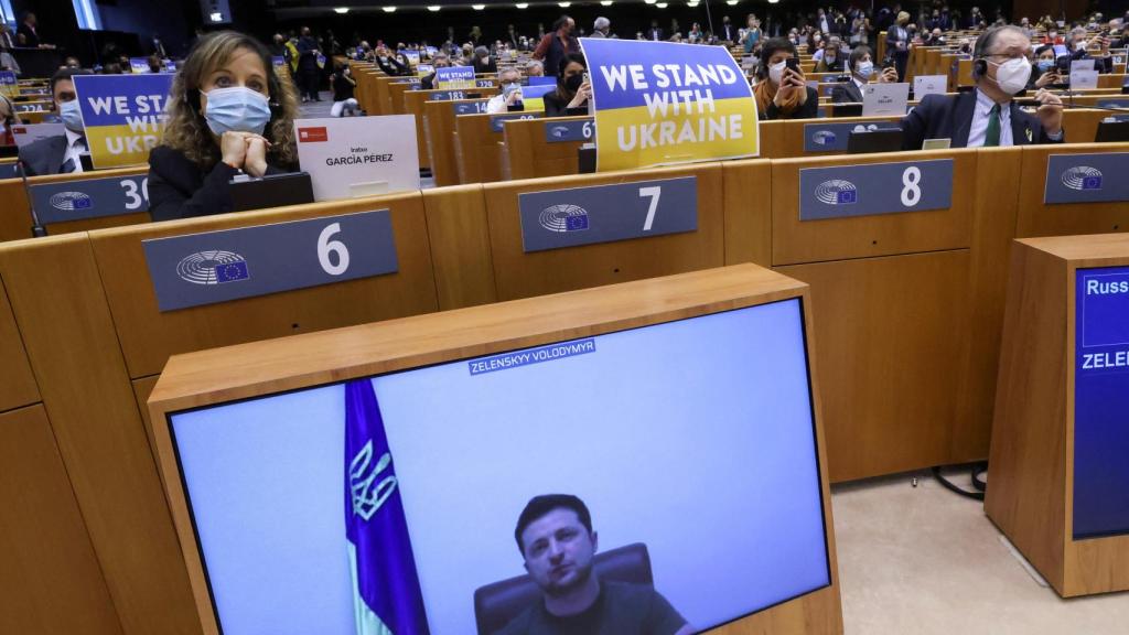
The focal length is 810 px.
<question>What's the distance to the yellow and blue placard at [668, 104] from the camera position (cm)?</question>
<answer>195.9 cm.</answer>
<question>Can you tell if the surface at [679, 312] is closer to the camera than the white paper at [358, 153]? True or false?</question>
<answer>True.</answer>
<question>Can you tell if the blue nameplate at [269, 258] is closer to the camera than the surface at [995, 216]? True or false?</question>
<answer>True.</answer>
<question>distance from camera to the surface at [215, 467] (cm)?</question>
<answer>119.7 cm.</answer>
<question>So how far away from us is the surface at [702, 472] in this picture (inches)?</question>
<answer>56.5 in.</answer>
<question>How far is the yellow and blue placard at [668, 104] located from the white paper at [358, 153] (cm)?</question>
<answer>76.3 cm.</answer>
